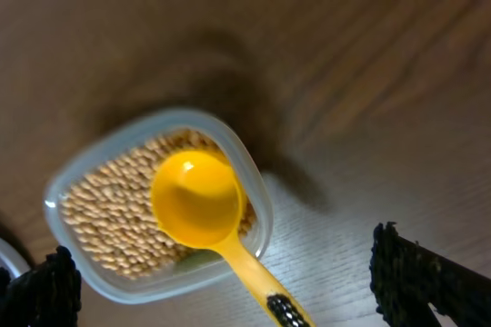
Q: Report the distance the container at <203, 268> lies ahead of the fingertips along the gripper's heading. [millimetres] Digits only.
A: 89
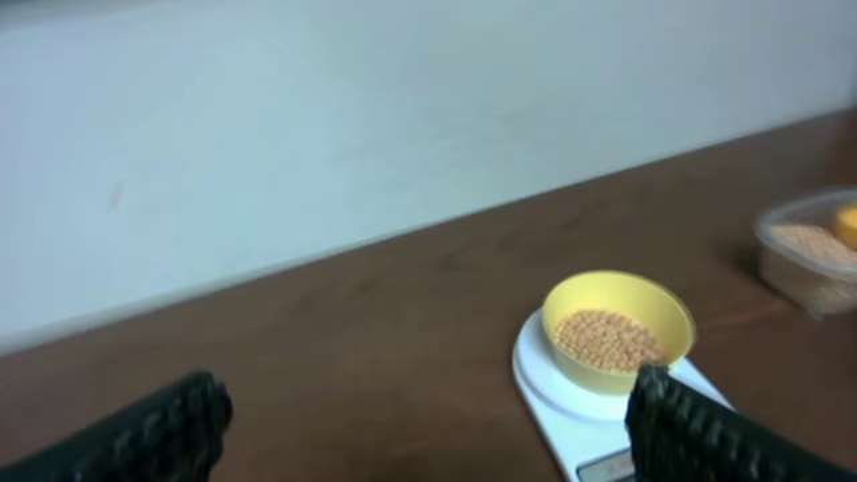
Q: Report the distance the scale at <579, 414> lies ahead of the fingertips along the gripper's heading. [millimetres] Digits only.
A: 183
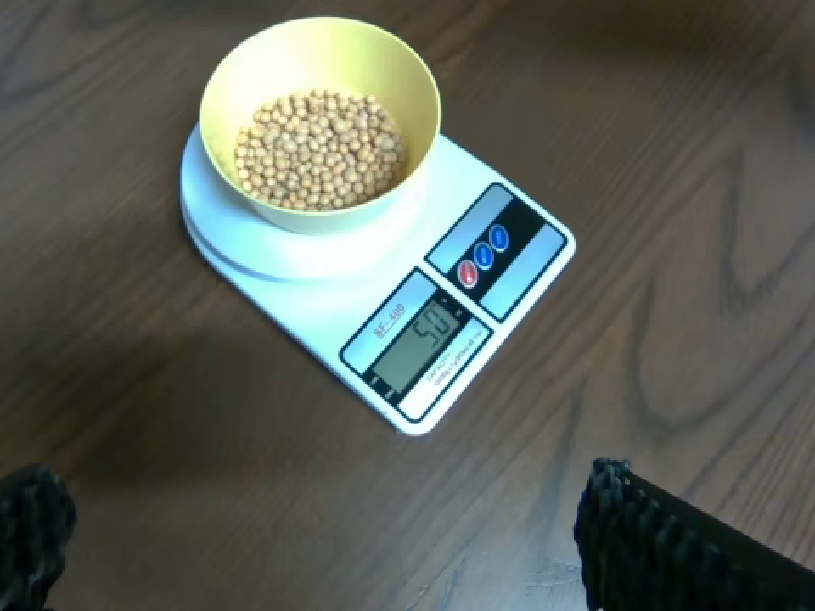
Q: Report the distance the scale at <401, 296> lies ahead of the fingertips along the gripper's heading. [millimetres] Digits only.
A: 201
